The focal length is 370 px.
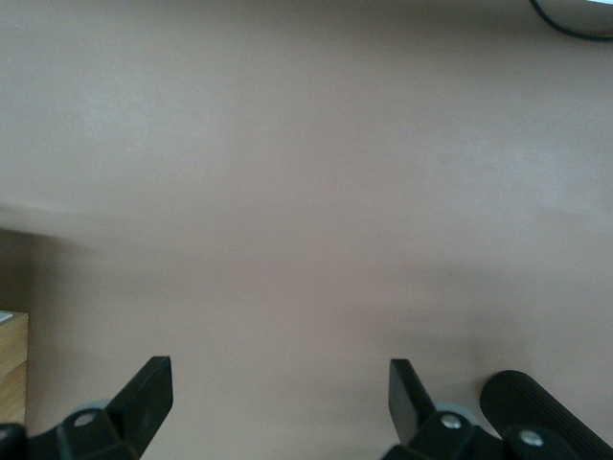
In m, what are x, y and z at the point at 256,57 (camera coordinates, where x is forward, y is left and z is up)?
(0.506, 0.072, 0.238)

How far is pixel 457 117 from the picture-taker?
52.5 cm

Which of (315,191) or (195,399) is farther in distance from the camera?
(195,399)

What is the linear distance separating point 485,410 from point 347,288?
291mm

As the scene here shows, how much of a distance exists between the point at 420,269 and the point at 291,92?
31.8cm

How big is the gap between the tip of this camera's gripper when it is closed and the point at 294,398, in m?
0.460

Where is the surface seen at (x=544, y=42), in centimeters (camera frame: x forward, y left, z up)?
(51.2, -32.9, 26.4)

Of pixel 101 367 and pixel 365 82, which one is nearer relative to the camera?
pixel 365 82

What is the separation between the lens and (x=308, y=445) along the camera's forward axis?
0.589m

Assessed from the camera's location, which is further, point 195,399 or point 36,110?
point 195,399

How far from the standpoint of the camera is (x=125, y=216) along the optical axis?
53.1cm

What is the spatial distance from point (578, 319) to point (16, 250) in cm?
85.3

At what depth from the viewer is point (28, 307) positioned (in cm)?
54.6

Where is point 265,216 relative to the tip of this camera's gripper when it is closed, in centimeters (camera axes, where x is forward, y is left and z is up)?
(37.3, 5.2, 8.2)

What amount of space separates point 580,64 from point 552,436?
0.604 meters

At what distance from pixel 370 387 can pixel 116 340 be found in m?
0.396

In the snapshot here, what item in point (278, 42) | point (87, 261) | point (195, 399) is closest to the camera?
point (278, 42)

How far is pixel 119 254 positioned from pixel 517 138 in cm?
60.3

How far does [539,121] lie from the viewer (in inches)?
20.80

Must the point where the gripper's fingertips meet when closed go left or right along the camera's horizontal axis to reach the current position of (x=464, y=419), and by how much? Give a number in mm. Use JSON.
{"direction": "right", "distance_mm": 55}

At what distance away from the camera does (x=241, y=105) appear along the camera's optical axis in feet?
1.688

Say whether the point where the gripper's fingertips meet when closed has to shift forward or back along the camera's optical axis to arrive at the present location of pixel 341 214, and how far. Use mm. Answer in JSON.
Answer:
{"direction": "forward", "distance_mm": 376}

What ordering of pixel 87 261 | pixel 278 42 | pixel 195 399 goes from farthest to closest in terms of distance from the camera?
pixel 195 399 → pixel 87 261 → pixel 278 42

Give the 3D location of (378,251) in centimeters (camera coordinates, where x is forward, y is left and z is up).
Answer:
(54.9, -10.3, -3.0)

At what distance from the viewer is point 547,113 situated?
527 mm

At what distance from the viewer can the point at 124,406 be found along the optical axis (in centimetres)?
11.3

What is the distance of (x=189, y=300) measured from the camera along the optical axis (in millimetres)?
551
